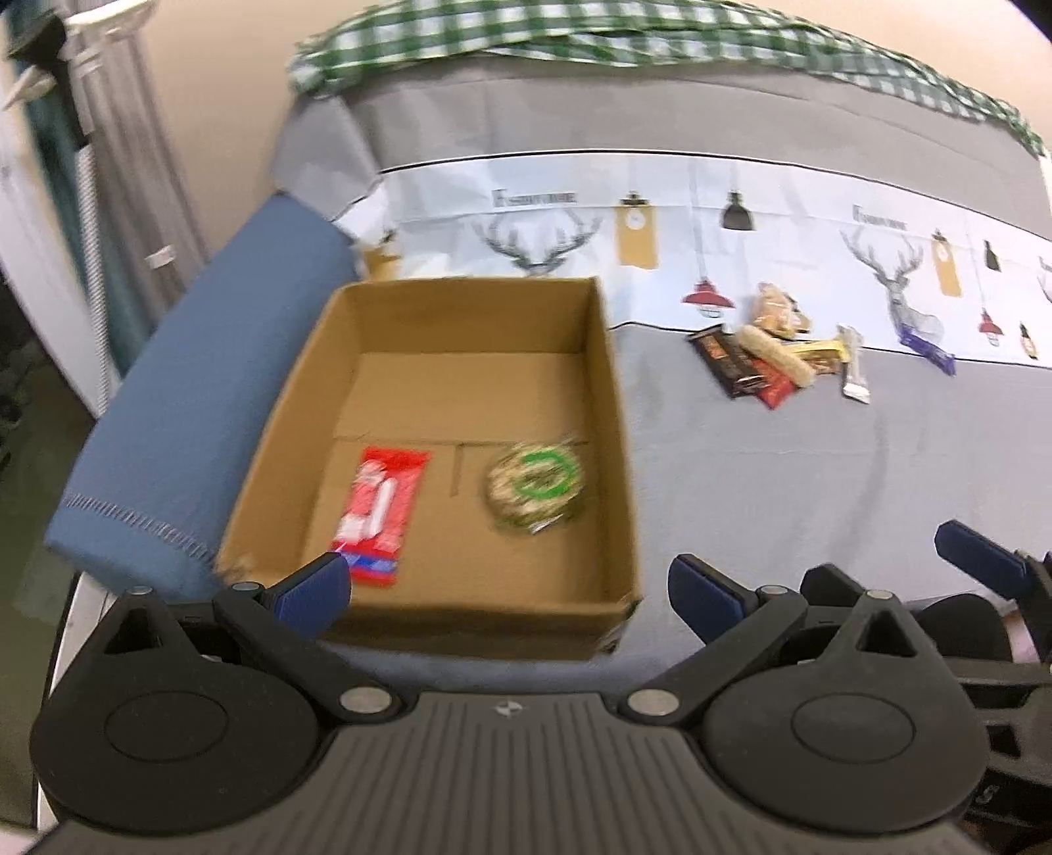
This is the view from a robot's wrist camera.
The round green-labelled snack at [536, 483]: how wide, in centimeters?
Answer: 8.5 cm
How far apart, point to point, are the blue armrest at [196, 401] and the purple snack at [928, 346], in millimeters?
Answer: 978 mm
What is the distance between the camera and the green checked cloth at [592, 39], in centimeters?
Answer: 52.8 cm
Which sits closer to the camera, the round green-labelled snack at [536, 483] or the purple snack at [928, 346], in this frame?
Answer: the round green-labelled snack
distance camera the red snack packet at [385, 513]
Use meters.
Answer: 0.420 m
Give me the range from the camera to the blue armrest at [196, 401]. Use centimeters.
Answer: 36.1 cm
